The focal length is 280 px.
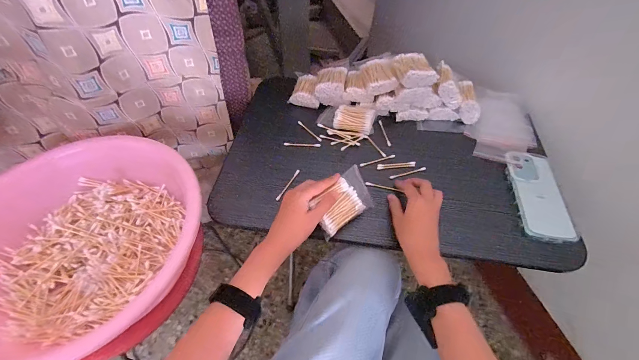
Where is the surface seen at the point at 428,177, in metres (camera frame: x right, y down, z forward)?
(0.192, -0.005, 0.493)

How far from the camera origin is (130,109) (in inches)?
19.74

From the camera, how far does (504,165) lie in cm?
49.4

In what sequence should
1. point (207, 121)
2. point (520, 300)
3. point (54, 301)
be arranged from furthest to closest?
point (520, 300), point (207, 121), point (54, 301)

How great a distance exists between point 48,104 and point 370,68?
0.557 m

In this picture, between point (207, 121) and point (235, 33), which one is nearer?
point (235, 33)

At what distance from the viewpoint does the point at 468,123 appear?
1.837 feet

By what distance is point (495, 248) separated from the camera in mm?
433

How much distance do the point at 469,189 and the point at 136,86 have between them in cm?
59.5

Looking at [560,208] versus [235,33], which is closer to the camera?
[560,208]

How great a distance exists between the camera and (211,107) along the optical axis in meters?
0.568

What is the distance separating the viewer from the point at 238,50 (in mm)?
523

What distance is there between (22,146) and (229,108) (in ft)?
1.232

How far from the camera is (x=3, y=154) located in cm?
52.4

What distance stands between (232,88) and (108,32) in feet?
0.683

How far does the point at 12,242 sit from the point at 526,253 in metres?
0.803

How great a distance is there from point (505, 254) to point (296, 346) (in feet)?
1.105

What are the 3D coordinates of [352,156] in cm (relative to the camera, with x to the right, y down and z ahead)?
(6.1, -4.2, 51.6)

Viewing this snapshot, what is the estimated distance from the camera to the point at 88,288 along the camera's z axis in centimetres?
41.2

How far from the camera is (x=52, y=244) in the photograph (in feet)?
1.440

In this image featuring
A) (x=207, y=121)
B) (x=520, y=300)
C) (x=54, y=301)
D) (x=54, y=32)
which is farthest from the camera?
(x=520, y=300)

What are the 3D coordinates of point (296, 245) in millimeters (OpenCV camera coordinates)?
(-31, 88, 378)
